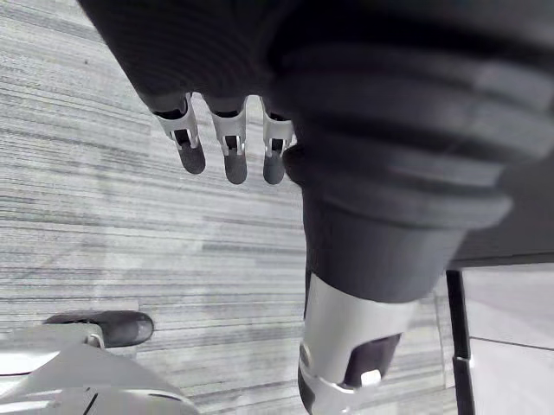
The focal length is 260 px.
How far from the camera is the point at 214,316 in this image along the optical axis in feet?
2.021

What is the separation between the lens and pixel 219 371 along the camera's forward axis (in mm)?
602

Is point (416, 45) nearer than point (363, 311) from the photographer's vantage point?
Yes

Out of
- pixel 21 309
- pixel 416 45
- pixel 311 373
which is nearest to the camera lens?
pixel 416 45

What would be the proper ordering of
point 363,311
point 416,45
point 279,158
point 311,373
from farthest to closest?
1. point 279,158
2. point 311,373
3. point 363,311
4. point 416,45

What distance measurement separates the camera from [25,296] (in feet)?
1.582

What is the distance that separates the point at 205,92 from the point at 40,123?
0.665 meters

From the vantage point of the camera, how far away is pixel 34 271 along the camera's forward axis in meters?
0.493

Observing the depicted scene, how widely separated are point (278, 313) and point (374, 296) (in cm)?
66.4

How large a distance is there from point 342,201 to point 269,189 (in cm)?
68.2

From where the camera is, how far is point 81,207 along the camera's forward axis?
1.772ft

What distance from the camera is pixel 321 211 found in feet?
0.211

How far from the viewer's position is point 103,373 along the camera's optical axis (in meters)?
0.194

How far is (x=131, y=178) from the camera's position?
1.925ft

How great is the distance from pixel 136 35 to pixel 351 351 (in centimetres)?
10.4

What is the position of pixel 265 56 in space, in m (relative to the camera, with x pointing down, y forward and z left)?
(-0.037, 0.061, 0.004)

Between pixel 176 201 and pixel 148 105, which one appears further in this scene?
pixel 176 201

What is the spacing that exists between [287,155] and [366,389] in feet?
0.290

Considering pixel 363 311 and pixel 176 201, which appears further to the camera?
pixel 176 201

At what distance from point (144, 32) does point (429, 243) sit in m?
0.088

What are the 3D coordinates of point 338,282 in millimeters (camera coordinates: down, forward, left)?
(17, 68, -14)

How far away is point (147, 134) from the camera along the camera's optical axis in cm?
61.7

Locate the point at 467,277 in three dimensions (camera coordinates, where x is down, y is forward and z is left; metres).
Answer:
(0.224, 0.967, -0.676)
